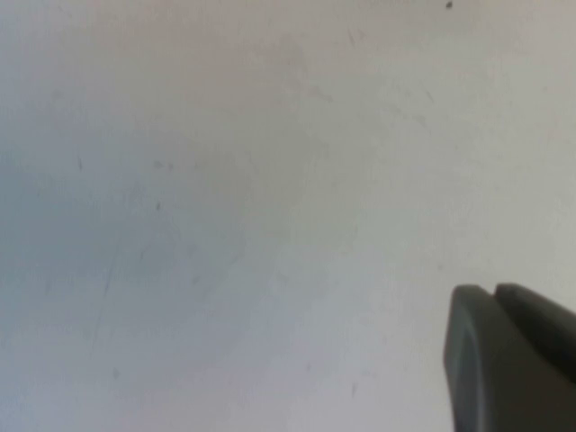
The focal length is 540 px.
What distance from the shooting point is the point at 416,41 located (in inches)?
13.39

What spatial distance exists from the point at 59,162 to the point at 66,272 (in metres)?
0.069

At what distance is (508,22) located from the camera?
0.338 m

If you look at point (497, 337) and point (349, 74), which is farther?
point (349, 74)

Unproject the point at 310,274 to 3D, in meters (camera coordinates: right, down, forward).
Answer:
(0.018, 0.032, 0.322)

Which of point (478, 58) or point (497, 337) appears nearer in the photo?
point (497, 337)

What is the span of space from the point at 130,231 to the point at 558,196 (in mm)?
255

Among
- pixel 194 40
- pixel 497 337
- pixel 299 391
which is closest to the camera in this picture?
pixel 497 337

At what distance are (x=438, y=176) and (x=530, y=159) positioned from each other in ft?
0.178

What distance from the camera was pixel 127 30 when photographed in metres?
0.350

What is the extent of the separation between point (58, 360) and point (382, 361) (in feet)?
0.623

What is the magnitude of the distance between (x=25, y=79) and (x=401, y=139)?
0.241 meters

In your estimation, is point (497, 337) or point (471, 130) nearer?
point (497, 337)

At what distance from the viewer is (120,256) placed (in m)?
0.330

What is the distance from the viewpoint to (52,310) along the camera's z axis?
0.328m

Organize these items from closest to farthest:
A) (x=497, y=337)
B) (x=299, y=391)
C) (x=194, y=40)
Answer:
1. (x=497, y=337)
2. (x=299, y=391)
3. (x=194, y=40)

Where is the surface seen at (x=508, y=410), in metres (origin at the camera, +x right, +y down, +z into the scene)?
(0.029, 0.024, 0.069)

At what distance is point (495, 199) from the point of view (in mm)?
322

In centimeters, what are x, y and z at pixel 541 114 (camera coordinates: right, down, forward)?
(15.7, -6.5, 32.8)

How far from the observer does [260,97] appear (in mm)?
341

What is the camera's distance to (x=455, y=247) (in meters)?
0.319

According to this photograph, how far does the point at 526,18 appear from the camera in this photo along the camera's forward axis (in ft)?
1.106

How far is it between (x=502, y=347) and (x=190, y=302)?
25.4 cm
